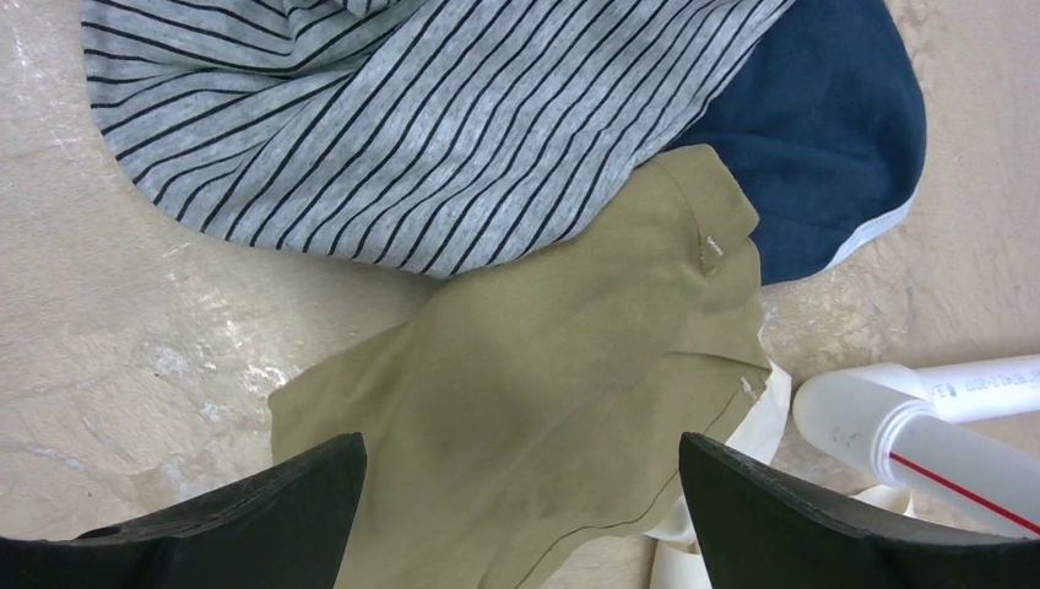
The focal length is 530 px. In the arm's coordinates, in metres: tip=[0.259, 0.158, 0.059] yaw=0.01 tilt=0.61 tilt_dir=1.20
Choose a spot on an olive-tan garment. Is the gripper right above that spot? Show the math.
Olive-tan garment: at (540, 356)
Going straight down, the gripper lands at: (511, 417)
Error right in the image ~ 0.008 m
Error up in the image ~ 0.019 m
Image right, in the arm's axes = (cos(yaw), sin(yaw)) = (cos(0.01), sin(0.01)) = (1.000, 0.010)
Image up, in the arm's axes = (-sin(yaw), cos(yaw)) = (-0.010, 1.000)
Move = error right * image right + error up * image up = 0.008 * (1.000, 0.010) + 0.019 * (-0.010, 1.000) = (0.008, 0.019) m
Goal = tip + move = (0.259, 0.158) + (0.008, 0.019) = (0.267, 0.177) m
Length of the move = sqrt(0.008**2 + 0.019**2) = 0.021 m
Lined up (within 0.02 m)? 0.021 >= 0.02, so no
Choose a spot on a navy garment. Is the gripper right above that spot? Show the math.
Navy garment: at (822, 135)
Going straight down, the gripper lands at: (511, 417)
Error right in the image ~ 0.121 m
Error up in the image ~ 0.087 m
Image right, in the arm's axes = (cos(yaw), sin(yaw)) = (cos(0.01), sin(0.01)) = (1.000, 0.010)
Image up, in the arm's axes = (-sin(yaw), cos(yaw)) = (-0.010, 1.000)
Move = error right * image right + error up * image up = 0.121 * (1.000, 0.010) + 0.087 * (-0.010, 1.000) = (0.120, 0.088) m
Goal = tip + move = (0.259, 0.158) + (0.120, 0.088) = (0.379, 0.246) m
Length of the move = sqrt(0.120**2 + 0.088**2) = 0.149 m
Lined up (within 0.02 m)? 0.149 >= 0.02, so no
